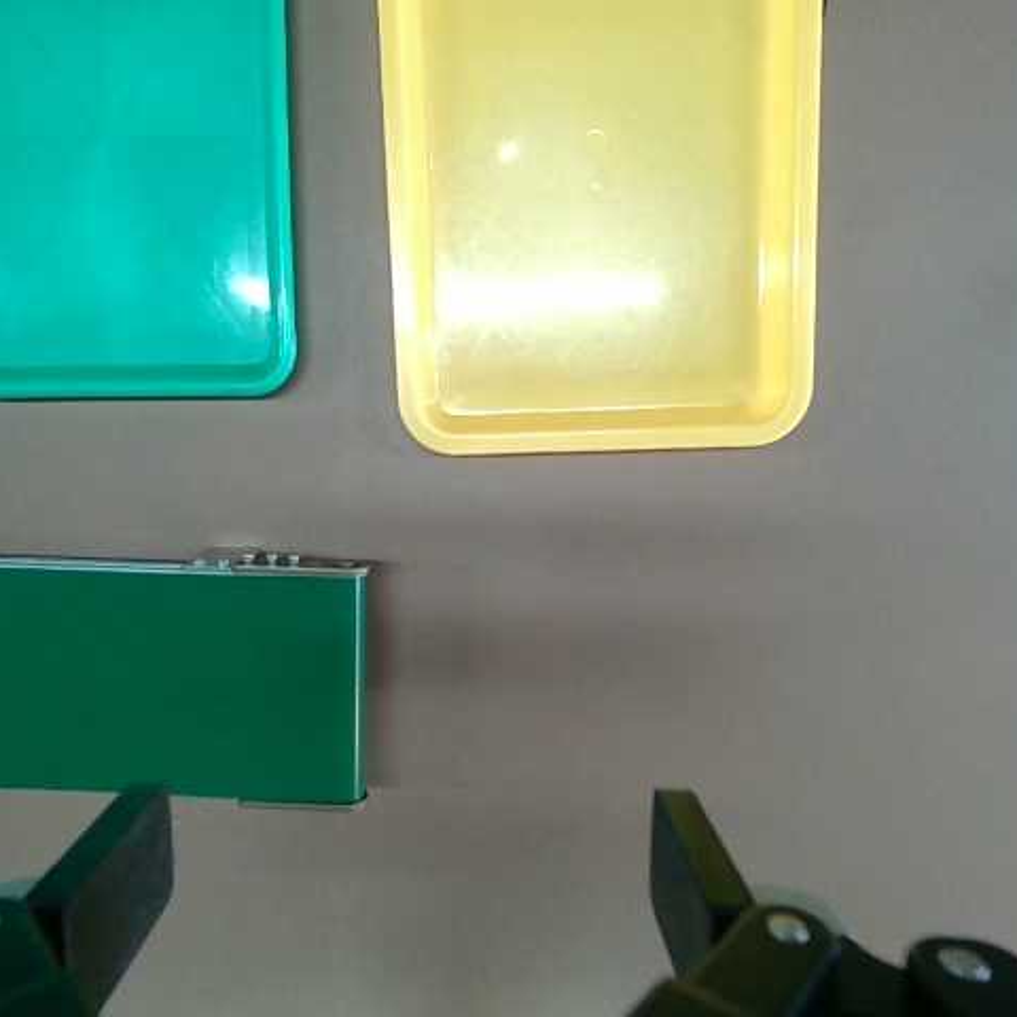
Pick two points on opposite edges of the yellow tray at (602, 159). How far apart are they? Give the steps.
Physical size ≈ 26.5 cm
Opposite edges: (390, 226), (814, 226)
Size in pixels = 814 - 390 = 424 px
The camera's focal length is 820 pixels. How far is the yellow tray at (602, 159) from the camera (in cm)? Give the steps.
Depth = focal length × physical size / size in pixels = 820 × 26.5 / 424 = 51.2 cm
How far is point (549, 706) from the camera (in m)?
0.583
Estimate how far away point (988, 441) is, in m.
0.545
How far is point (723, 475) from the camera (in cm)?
55.4
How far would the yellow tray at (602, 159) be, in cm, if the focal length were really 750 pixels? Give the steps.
Depth = focal length × physical size / size in pixels = 750 × 26.5 / 424 = 46.9 cm
